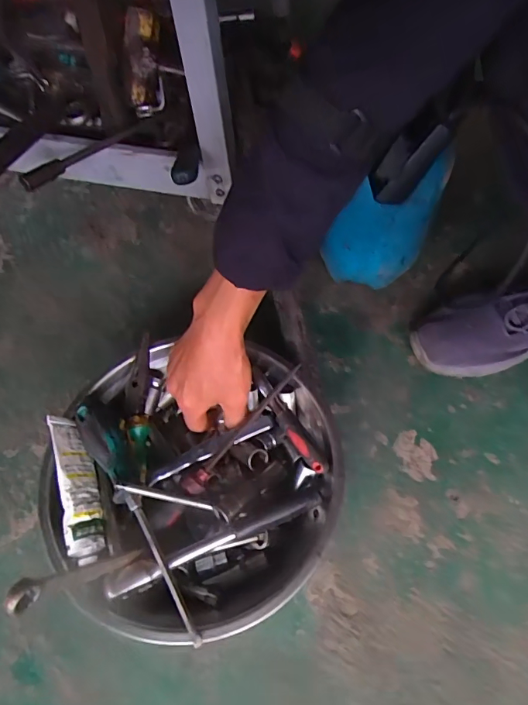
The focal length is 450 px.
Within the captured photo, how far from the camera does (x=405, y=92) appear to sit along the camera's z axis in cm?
27.7

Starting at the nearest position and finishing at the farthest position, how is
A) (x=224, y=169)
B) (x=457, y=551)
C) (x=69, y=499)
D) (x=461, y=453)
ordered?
(x=69, y=499) → (x=457, y=551) → (x=461, y=453) → (x=224, y=169)

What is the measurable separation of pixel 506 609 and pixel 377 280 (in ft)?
1.204

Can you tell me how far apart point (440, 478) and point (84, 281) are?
1.624ft

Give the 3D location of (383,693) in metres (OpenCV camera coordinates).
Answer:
(0.103, 0.293, 0.391)

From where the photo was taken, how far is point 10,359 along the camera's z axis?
0.557m

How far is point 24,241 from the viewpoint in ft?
2.131

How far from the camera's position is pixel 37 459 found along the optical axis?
1.654 feet

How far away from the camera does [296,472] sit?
1.452 feet

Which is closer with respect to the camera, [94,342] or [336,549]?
[336,549]

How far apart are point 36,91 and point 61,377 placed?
0.396 m

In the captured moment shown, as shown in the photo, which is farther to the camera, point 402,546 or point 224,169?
point 224,169

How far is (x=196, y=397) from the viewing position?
40.9 cm

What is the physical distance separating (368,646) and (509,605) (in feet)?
0.438

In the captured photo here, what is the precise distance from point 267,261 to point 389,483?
0.891 ft

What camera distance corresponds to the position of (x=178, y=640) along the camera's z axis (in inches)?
13.81

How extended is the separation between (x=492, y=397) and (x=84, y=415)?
438mm

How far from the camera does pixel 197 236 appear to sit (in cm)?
66.2

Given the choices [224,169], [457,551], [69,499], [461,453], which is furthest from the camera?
[224,169]

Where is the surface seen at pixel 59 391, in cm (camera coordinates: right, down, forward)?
(-24.6, 4.7, 54.6)

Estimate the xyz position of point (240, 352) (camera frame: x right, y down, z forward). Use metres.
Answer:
(-0.020, 0.000, 0.393)

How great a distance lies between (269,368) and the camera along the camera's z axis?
0.472m
